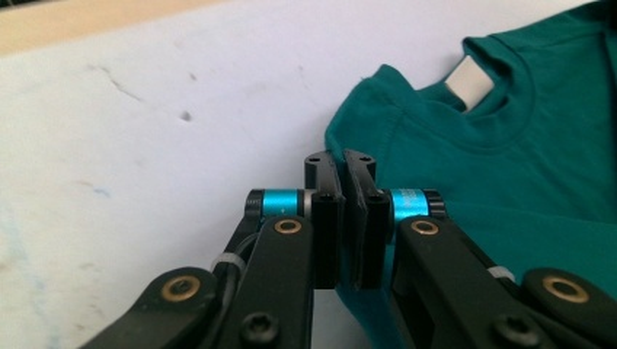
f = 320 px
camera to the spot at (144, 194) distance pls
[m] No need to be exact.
0.15
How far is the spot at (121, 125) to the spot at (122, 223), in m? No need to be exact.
0.06
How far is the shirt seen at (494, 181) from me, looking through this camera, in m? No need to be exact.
0.19
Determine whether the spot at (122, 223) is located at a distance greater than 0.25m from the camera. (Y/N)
N
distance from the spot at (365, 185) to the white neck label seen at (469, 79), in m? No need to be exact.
0.18
